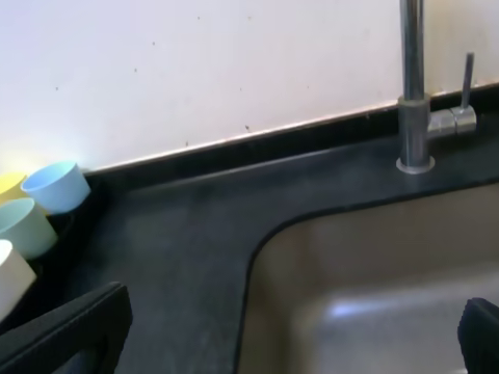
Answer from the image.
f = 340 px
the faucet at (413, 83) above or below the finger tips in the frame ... Above
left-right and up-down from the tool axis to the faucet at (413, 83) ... Right by 120 mm and up by 5 mm
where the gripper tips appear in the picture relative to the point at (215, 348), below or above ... Above
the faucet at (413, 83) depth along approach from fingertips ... 306 mm
